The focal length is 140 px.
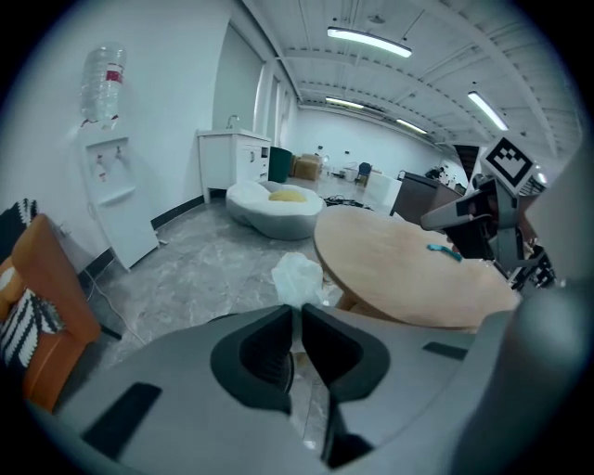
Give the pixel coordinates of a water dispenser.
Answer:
(116, 186)

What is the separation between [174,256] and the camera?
2.378 ft

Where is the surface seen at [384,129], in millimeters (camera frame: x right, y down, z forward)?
(3460, -4175, 4099)

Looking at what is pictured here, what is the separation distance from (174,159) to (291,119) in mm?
4634

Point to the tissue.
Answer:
(299, 277)

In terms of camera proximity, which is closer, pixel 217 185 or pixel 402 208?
pixel 217 185

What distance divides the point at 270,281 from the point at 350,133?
6125mm

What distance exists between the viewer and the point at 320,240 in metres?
0.29

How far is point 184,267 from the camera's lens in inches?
26.53

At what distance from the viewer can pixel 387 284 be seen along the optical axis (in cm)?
20.7

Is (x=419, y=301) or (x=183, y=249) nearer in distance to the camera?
(x=419, y=301)

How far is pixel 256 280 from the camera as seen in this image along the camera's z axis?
2.325 ft

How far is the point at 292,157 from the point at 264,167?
1.77 metres

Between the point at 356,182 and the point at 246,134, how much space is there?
4671 mm

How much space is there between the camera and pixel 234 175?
4.126 feet

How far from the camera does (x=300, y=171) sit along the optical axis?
3.53m

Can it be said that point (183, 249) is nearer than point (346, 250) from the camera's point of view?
No

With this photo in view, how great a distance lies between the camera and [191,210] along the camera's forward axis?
1270 millimetres

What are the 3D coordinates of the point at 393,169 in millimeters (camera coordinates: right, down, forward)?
(4023, -2778, 4775)
